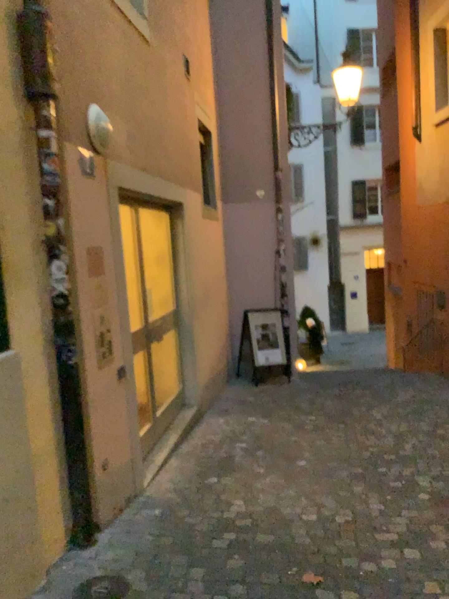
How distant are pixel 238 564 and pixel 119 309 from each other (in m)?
1.76

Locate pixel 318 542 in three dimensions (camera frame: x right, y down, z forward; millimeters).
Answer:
(519, 1371, 2736)

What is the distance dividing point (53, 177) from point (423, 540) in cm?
280

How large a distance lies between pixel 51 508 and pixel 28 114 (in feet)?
6.52

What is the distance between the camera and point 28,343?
2.42 m

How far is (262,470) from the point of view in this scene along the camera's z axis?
396cm

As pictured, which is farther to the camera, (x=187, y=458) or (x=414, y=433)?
(x=414, y=433)

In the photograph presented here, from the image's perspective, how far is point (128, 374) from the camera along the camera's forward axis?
3.56m

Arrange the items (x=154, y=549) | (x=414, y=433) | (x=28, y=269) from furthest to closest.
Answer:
(x=414, y=433) → (x=154, y=549) → (x=28, y=269)

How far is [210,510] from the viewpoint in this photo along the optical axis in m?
3.23

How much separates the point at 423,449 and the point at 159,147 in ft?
11.6

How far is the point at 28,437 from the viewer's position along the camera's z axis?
2365 mm

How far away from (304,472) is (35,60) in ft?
10.8

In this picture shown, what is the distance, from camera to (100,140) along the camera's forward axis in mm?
3049

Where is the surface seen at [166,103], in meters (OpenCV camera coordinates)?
(-0.55, -1.83, 4.80)

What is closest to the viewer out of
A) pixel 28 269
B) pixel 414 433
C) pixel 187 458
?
pixel 28 269

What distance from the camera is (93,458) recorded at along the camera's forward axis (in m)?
2.95

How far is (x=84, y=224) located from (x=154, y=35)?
2.45 m

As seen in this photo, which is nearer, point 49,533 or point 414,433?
point 49,533

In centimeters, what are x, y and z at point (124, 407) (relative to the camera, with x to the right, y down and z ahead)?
(-68, 78, 340)

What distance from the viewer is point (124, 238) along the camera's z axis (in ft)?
11.9

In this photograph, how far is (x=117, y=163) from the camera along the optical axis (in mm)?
3533
